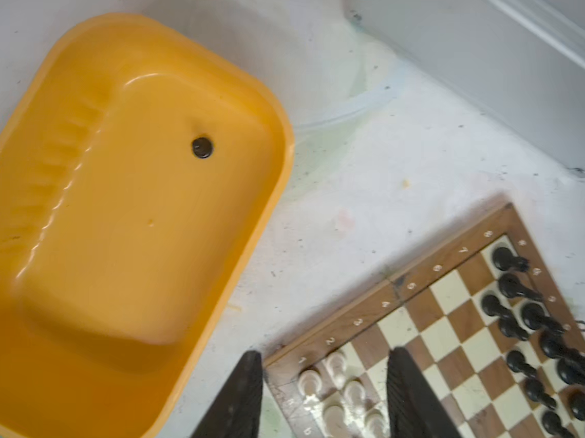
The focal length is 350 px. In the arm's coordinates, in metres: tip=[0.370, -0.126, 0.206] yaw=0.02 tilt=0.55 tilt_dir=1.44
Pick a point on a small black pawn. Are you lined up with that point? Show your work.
Small black pawn: pixel (508, 261)
Going straight down, the gripper lands at: (303, 260)
Offset right in the picture ≈ 0.164 m
Offset up in the picture ≈ -0.001 m
Picture right, in the arm's axes = (cos(yaw), sin(yaw)) = (cos(0.02), sin(0.02)) = (1.000, 0.020)
Picture up, in the arm's axes = (-sin(yaw), cos(yaw)) = (-0.020, 1.000)
Move = offset right × picture right + offset up × picture up = 0.164 × (1.000, 0.020) + (-0.001) × (-0.020, 1.000) = (0.164, 0.002) m
New position = tip + move = (0.370, -0.126) + (0.164, 0.002) = (0.534, -0.124) m
Distance to move = √(0.164² + 0.002²) = 0.164 m
Lined up (within 0.02 m)? 0.164 ≥ 0.02, so no
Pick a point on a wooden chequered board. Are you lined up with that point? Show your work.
Wooden chequered board: pixel (419, 310)
Going straight down, the gripper lands at: (303, 260)
Offset right in the picture ≈ 0.092 m
Offset up in the picture ≈ -0.037 m
Picture right, in the arm's axes = (cos(yaw), sin(yaw)) = (cos(0.02), sin(0.02)) = (1.000, 0.020)
Picture up, in the arm's axes = (-sin(yaw), cos(yaw)) = (-0.020, 1.000)
Move = offset right × picture right + offset up × picture up = 0.092 × (1.000, 0.020) + (-0.037) × (-0.020, 1.000) = (0.093, -0.035) m
New position = tip + move = (0.370, -0.126) + (0.093, -0.035) = (0.463, -0.161) m
Distance to move = √(0.093² + (-0.035)²) = 0.099 m
Lined up (within 0.02 m)? 0.099 ≥ 0.02, so no
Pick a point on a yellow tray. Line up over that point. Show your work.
Yellow tray: pixel (80, 274)
Going straight down, the gripper lands at: (303, 260)
Offset right in the picture ≈ -0.170 m
Offset up in the picture ≈ -0.006 m
Picture right, in the arm's axes = (cos(yaw), sin(yaw)) = (cos(0.02), sin(0.02)) = (1.000, 0.020)
Picture up, in the arm's axes = (-sin(yaw), cos(yaw)) = (-0.020, 1.000)
Move = offset right × picture right + offset up × picture up = -0.170 × (1.000, 0.020) + (-0.006) × (-0.020, 1.000) = (-0.170, -0.009) m
New position = tip + move = (0.370, -0.126) + (-0.170, -0.009) = (0.200, -0.135) m
Distance to move = √((-0.170)² + (-0.009)²) = 0.170 m
Lined up to begin with (within 0.02 m)? 0.170 ≥ 0.02, so no
